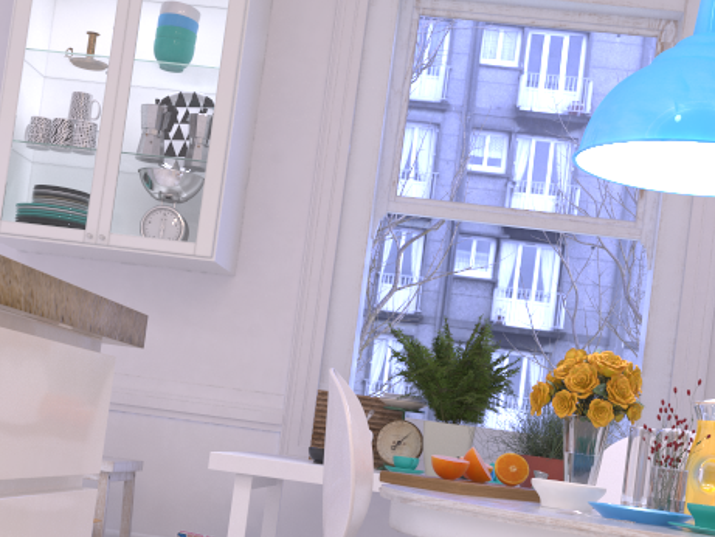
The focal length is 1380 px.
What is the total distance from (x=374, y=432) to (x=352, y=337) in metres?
0.50

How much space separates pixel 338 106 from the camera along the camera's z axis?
16.5ft

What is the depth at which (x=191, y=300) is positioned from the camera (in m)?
5.00

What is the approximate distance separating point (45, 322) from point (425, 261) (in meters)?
6.88

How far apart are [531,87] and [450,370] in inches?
53.4

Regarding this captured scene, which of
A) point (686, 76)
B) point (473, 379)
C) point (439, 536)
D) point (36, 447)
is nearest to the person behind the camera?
point (36, 447)

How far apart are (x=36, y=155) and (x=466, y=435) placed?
1.75 m

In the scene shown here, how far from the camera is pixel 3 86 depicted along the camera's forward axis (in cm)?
475

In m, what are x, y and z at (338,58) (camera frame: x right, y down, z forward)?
(-0.07, -0.76, 5.06)

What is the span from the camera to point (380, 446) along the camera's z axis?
441 cm

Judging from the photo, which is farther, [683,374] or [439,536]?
[683,374]

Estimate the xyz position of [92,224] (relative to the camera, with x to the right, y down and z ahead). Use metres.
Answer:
(-0.90, -0.15, 4.66)

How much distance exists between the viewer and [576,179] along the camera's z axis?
16.7ft

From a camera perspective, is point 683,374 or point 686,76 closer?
point 686,76

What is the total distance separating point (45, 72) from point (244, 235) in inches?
35.4

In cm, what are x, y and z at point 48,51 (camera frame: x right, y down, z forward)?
(-106, -74, 475)

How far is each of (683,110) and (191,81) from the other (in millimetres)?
2184

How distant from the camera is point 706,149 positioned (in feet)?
11.2

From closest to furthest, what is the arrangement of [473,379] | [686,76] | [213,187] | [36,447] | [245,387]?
[36,447] → [686,76] → [473,379] → [213,187] → [245,387]

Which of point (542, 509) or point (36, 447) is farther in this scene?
point (542, 509)

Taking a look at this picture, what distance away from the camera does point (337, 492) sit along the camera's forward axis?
250cm

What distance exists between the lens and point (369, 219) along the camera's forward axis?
5017 mm

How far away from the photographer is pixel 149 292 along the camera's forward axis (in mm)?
5016
